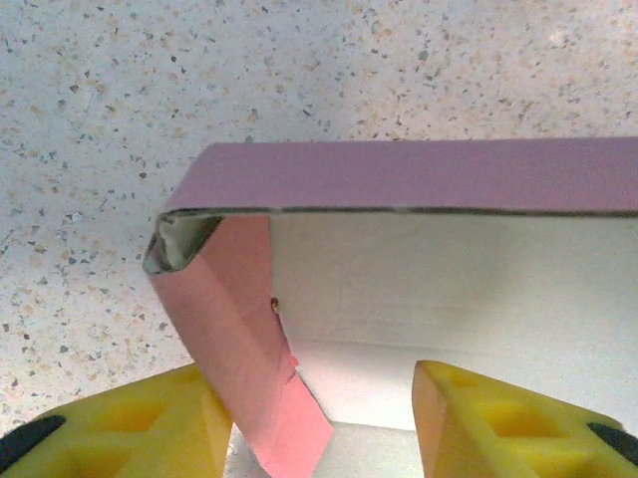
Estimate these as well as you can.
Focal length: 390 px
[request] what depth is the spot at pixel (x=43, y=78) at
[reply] 13.7 cm
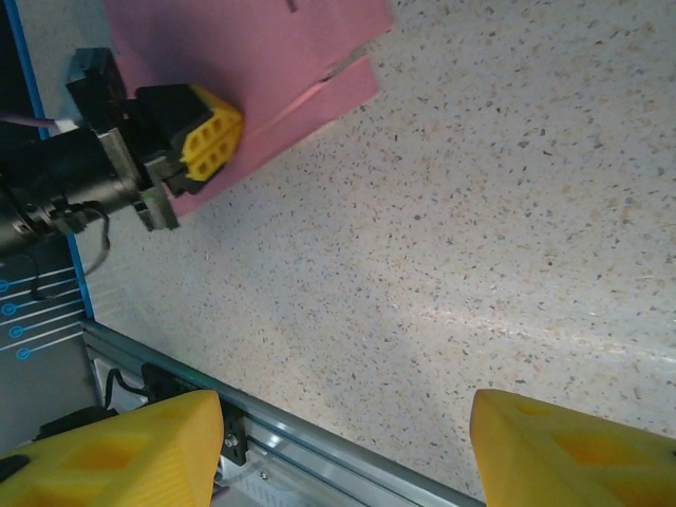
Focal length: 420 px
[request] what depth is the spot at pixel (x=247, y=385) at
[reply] 41.1 cm
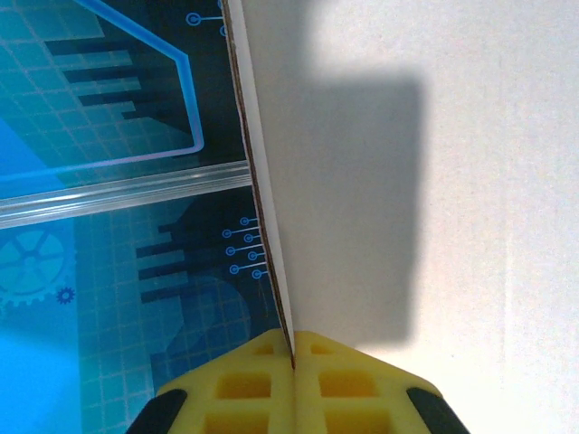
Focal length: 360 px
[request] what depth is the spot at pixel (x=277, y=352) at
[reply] 7.9 cm
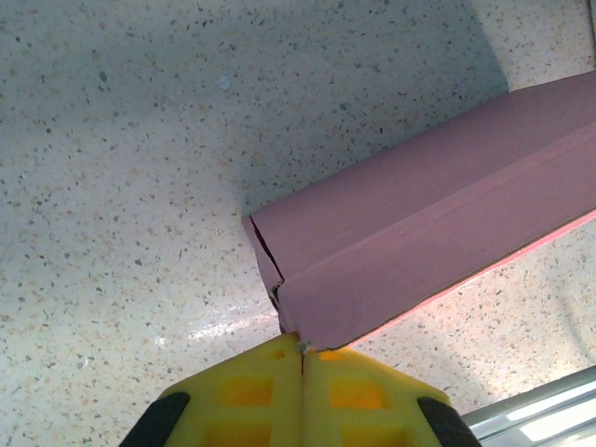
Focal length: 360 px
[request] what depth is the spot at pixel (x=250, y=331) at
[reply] 23.9 cm
